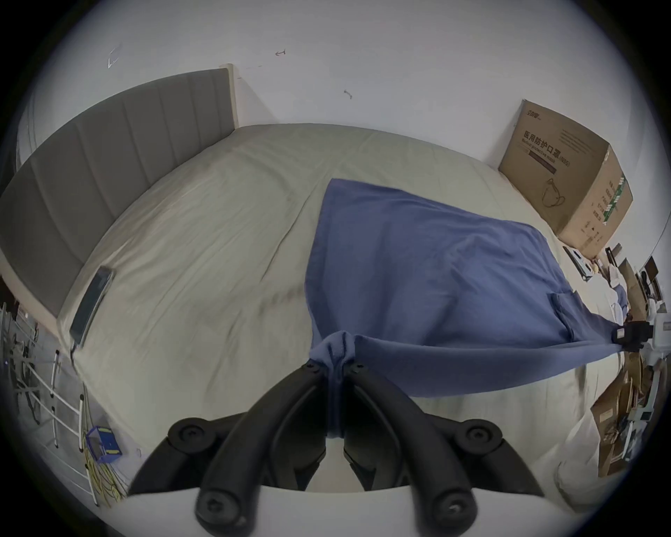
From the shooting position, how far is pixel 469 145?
2.553ft

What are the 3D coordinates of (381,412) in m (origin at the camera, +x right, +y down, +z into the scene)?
(0.016, 0.050, 0.057)

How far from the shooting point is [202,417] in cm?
13.1

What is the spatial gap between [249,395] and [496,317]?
0.31m

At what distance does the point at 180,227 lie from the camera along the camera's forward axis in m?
0.29

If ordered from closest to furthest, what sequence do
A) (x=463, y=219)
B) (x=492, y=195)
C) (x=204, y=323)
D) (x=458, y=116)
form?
(x=204, y=323)
(x=463, y=219)
(x=492, y=195)
(x=458, y=116)

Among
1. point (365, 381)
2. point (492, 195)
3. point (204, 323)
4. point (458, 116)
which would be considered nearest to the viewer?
point (365, 381)

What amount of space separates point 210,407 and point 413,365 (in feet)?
0.63

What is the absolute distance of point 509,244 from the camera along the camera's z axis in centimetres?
30.5

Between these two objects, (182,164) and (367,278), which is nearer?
(367,278)

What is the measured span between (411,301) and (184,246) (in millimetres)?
347

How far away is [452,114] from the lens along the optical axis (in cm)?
67.5

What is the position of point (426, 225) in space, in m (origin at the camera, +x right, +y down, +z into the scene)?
(0.156, -0.076, 0.313)

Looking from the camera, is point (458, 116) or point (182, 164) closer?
point (182, 164)

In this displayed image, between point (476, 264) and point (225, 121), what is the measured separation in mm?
1117

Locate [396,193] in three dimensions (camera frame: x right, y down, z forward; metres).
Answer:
(0.124, -0.155, 0.378)

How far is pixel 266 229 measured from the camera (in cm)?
29.6

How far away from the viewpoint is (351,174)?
16.94 inches

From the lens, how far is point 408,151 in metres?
0.62

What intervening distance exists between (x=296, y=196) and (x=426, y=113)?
2.900 feet

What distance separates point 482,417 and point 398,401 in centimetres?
19.7

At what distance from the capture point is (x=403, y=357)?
120 millimetres

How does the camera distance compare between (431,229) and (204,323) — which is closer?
(204,323)
